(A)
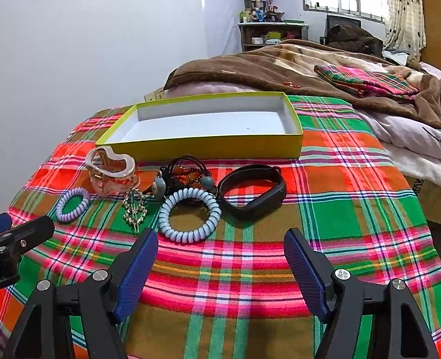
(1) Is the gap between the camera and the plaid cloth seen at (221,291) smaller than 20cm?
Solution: yep
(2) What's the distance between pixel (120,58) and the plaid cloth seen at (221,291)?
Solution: Around 126.1cm.
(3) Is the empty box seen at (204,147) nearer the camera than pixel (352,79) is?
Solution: yep
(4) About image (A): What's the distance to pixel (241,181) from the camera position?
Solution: Depth: 22.2cm.
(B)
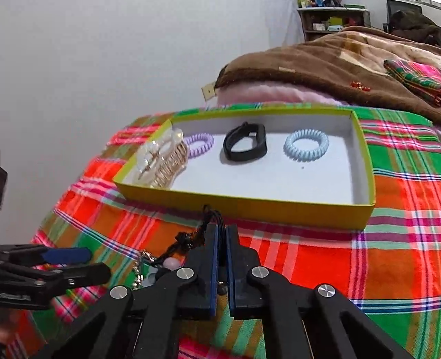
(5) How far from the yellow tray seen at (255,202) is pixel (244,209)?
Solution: Just about 1.5cm.
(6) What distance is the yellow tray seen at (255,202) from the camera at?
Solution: 16.8cm from the camera.
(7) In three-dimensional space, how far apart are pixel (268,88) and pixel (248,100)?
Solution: I get 6.2cm.
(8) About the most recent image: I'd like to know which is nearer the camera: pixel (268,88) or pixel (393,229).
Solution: Going with pixel (393,229).
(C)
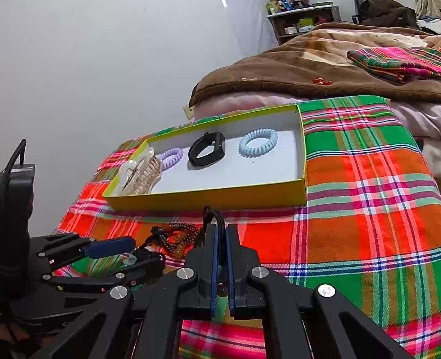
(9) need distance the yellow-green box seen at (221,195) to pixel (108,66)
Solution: My estimate is 106.9cm.
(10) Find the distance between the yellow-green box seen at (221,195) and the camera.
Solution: Estimated at 20.7cm.
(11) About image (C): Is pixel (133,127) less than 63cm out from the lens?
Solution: nope
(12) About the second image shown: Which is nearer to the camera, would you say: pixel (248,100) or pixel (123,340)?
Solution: Should be pixel (123,340).
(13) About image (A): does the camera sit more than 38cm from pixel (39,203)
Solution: nope
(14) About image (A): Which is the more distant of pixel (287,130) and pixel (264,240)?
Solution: Pixel (287,130) is the more distant one.
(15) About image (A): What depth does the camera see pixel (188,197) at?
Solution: Around 19.8cm.
